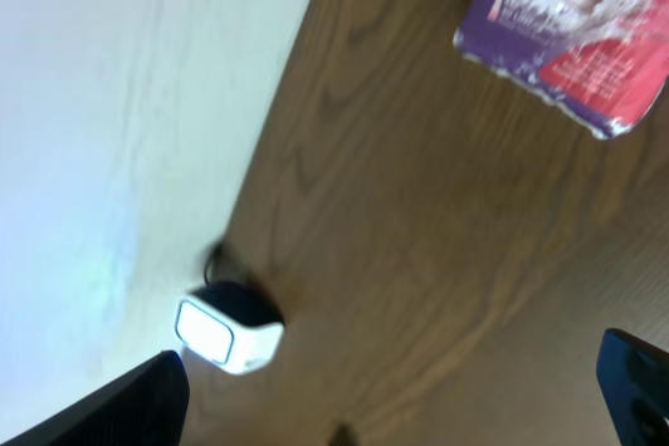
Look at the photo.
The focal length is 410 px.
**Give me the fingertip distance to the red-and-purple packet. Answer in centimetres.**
Roughly 22.6 centimetres

